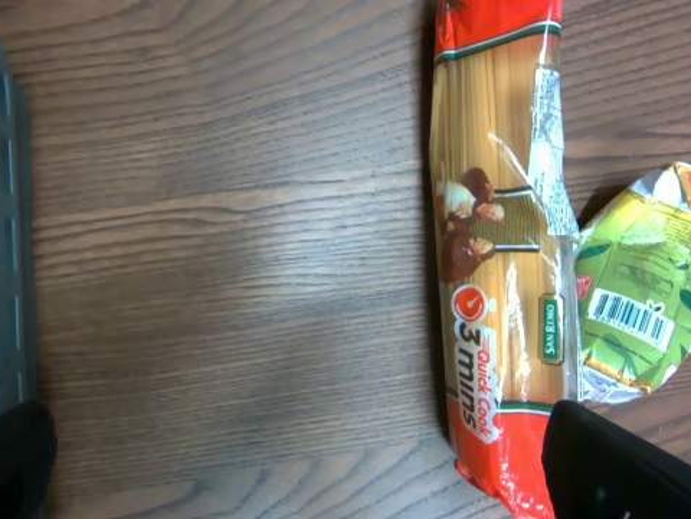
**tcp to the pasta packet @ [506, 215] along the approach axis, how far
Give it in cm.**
13.9

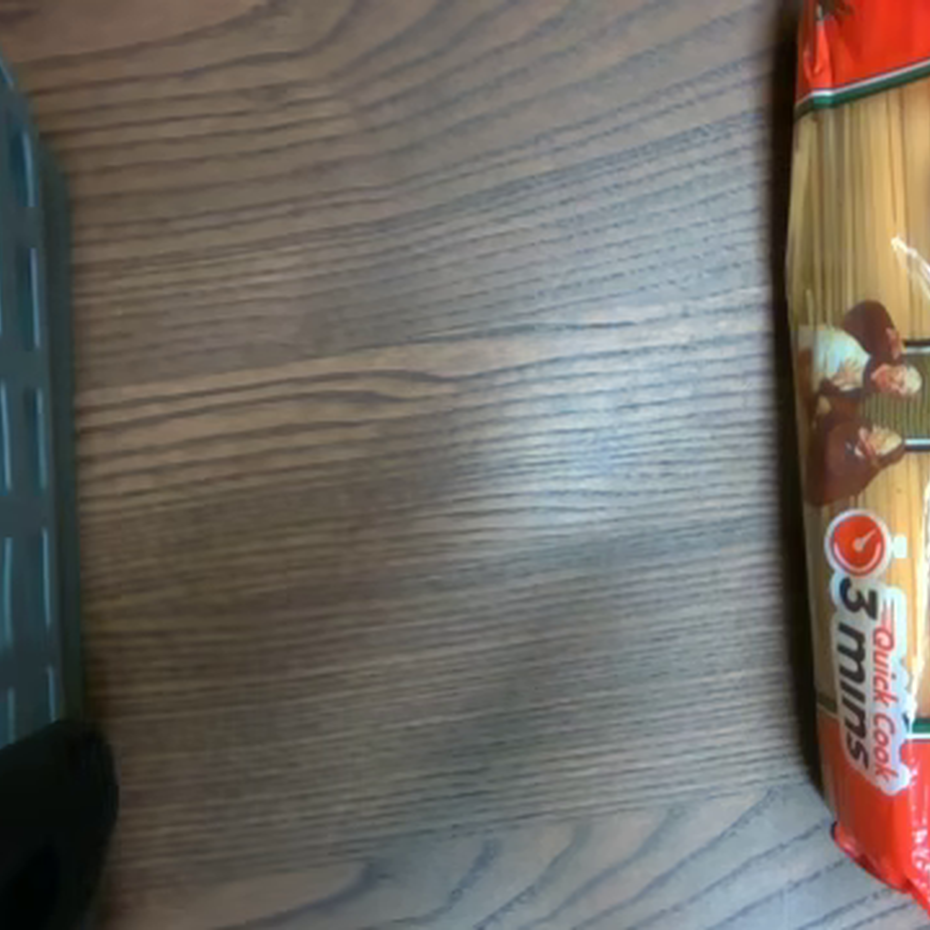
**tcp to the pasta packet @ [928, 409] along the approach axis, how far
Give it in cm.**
13.8

